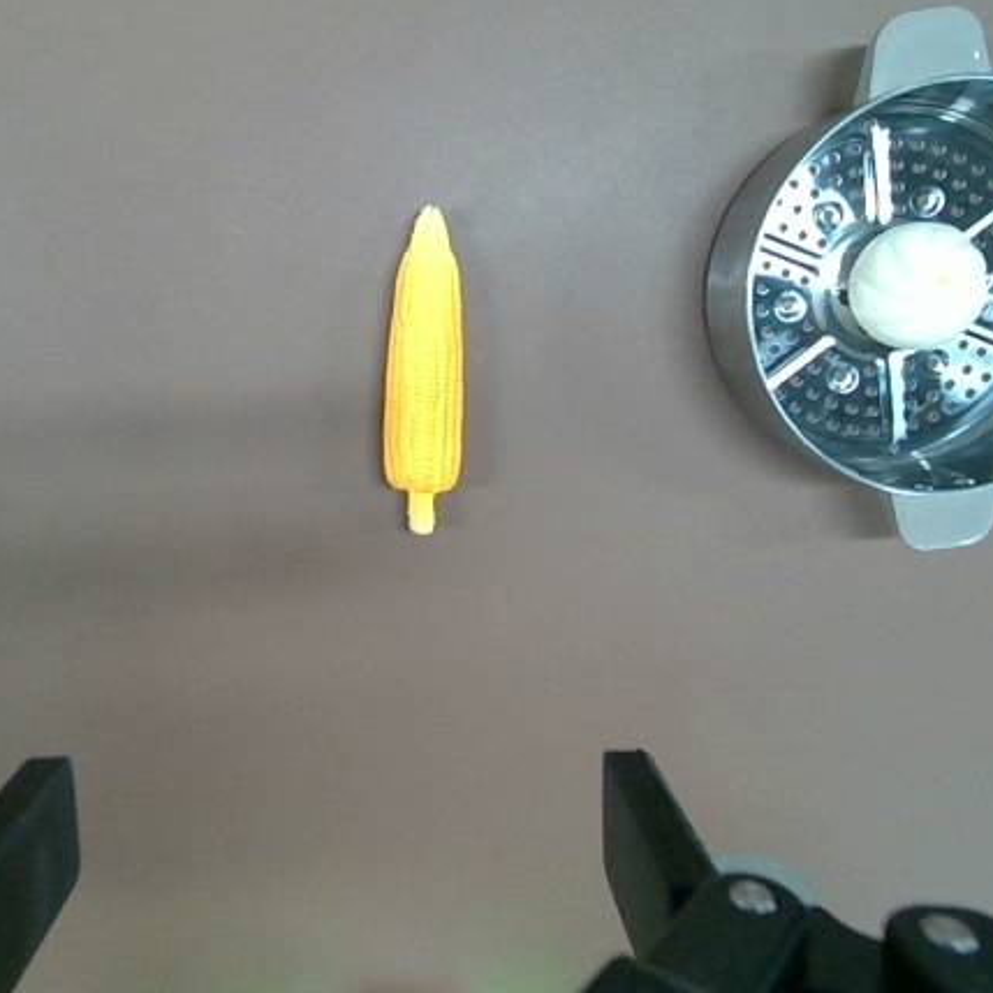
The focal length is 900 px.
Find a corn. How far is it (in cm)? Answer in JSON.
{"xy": [424, 357], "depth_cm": 55.7}
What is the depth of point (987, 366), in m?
0.579
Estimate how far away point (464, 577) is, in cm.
62.3
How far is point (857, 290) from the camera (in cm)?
55.8
